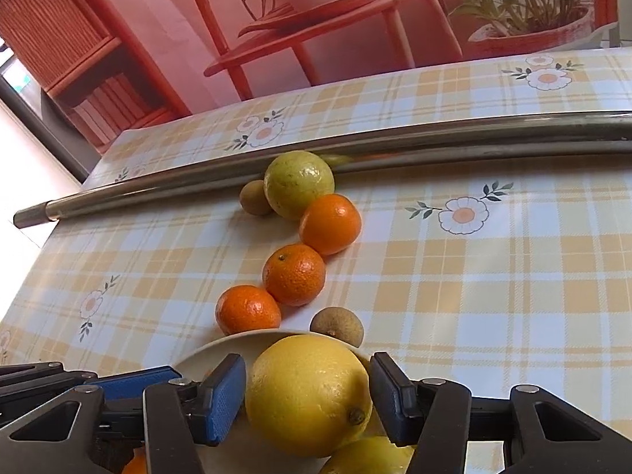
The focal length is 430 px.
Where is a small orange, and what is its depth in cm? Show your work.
Pixel: (295, 271)
Edge pixels: (273, 296), (317, 252)
Size in pixels = sqrt((317 - 273)**2 + (296 - 252)**2) = 62 px
Actual size ~ 3.5 cm
Distance from the camera = focal length * actual size / size in pixels = 430 * 3.5 / 62 = 24.3 cm
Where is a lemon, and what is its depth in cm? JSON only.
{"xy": [307, 390], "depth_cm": 13.0}
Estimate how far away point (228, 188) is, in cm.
36.8
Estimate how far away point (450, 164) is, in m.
0.28
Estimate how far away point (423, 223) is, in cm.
25.6
